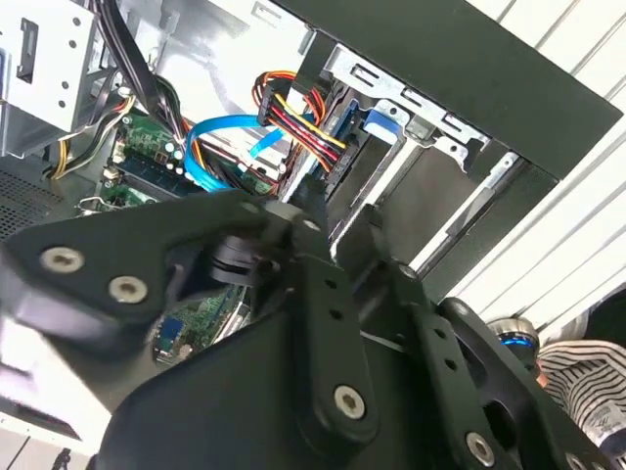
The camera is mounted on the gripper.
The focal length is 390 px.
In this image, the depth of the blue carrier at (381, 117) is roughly 0.187 metres.
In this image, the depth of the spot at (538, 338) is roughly 0.450 metres.
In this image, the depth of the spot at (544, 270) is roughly 0.423 metres.
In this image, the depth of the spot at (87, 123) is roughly 0.277 metres.
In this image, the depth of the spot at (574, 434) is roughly 0.083 metres.
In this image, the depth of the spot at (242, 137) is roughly 0.363 metres.
